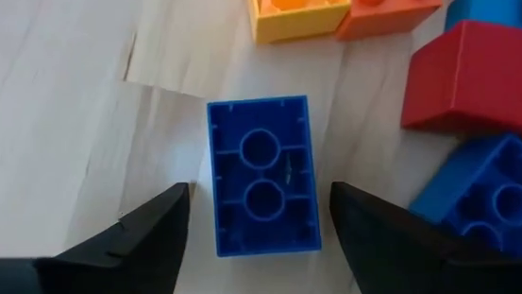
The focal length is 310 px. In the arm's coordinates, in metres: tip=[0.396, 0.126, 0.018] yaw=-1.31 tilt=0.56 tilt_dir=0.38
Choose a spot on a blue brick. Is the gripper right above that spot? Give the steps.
Blue brick: pixel (265, 174)
Where the gripper would land: (259, 197)
Gap right in the image ~ 0.003 m
Gap up in the image ~ 0.007 m
Image right, in the arm's axes = (cos(yaw), sin(yaw)) = (cos(-1.31), sin(-1.31)) = (0.258, -0.966)
Image up, in the arm's axes = (-sin(yaw), cos(yaw)) = (0.966, 0.258)
Move = gap right * image right + gap up * image up = 0.003 * (0.258, -0.966) + 0.007 * (0.966, 0.258) = (0.008, -0.001) m
Goal = tip + move = (0.396, 0.126) + (0.008, -0.001) = (0.404, 0.125) m
Distance to move = sqrt(0.008**2 + (-0.001)**2) = 0.008 m
Lined up (within 0.02 m)? 0.008 < 0.02, so yes
